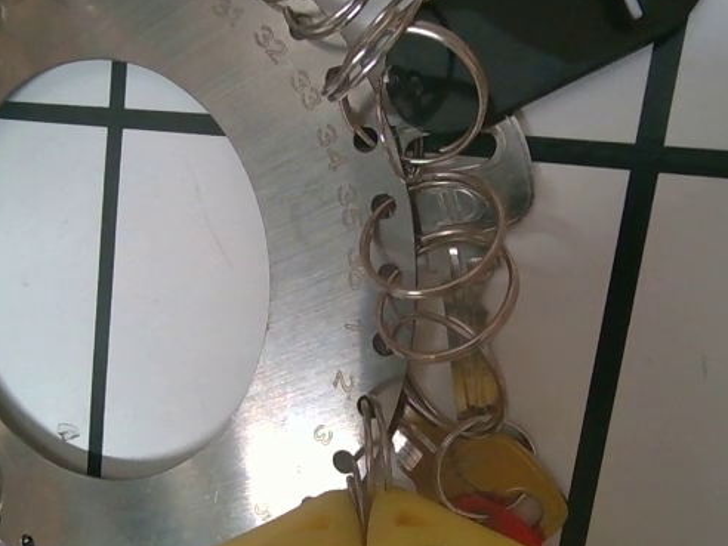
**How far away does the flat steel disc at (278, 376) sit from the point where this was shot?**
11.0 cm

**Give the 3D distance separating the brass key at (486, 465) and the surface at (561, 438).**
1.3 cm

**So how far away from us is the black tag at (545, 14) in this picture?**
9.1 cm

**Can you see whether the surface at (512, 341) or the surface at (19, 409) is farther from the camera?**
the surface at (19, 409)

